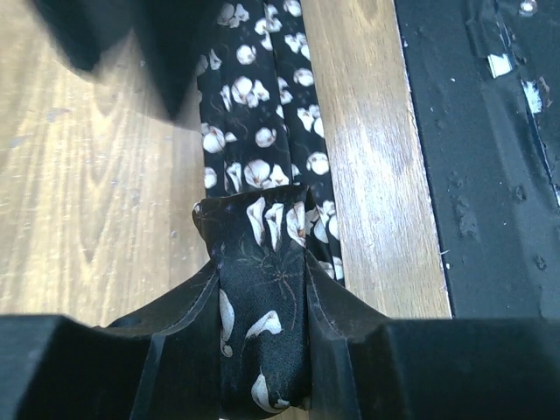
Operator: Estimate the camera's range to the point at [124, 268]. I need it in mm. Roughly is fine. Leave out the unit.
Robot: 180
Operator: What is the depth value of the flat strip at [255, 131]? I need it in mm. Roughly is fine. Leave out the unit.
Robot: 183
Operator: What's the range from the camera to the coil at [262, 227]? I need it in mm. Roughly is fine. Leave out the unit.
Robot: 113
Operator: Camera distance of the point at [161, 322]? I need it in mm. Roughly is fine. Leave out the unit.
Robot: 74
Operator: Relative to the camera, is the point at [217, 293] farther off than the point at [59, 233]? Answer yes or no.
Robot: No.
Operator: Judging by depth only, is the point at [220, 269] nearer to the viewer than the point at [396, 87]? Answer yes or no.
Robot: Yes.
Operator: Based on this photo, what's the distance between the coil at [262, 227] and the flat strip at [255, 131]? I need it in mm. Roughly is fine. Leave out the unit.
Robot: 86
